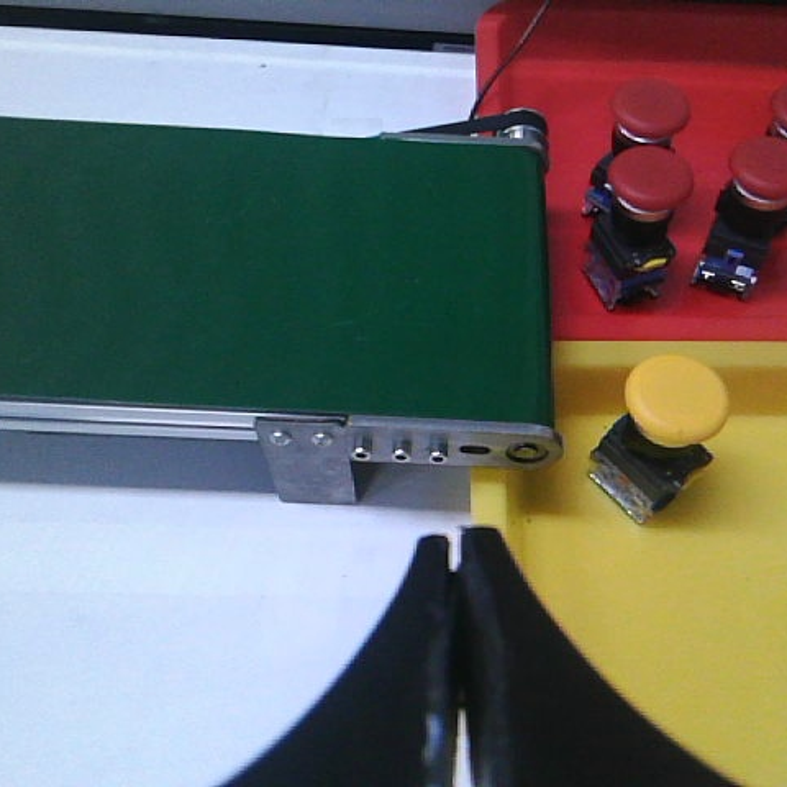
With the gripper camera view in mind, would the red button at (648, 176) be wider than 60mm?
(A) Yes
(B) No
Answer:
B
To be horizontally centred in the wrist-camera photo, does the yellow tray at (704, 614) need to move right or left?
(A) left
(B) right
Answer:
A
which direction does the red button have to move sideways to be centered in the pic?
(A) left
(B) right
Answer:
A
Where is the red button vertically in the frame compared to the yellow tray at (704, 614), up or down?
(A) down
(B) up
Answer:
B
